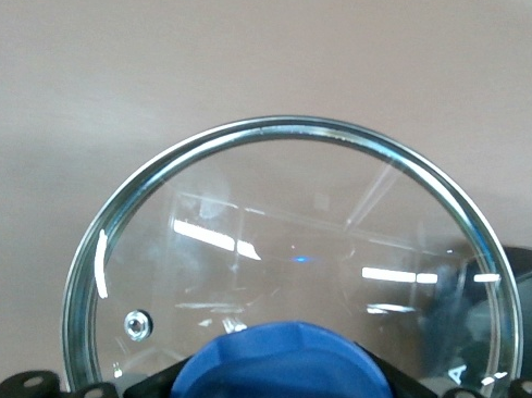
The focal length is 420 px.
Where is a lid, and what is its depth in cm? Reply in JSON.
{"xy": [166, 249], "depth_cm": 27.4}
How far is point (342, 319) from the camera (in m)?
0.320
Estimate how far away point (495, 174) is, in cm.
33.9
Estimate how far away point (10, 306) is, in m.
0.349
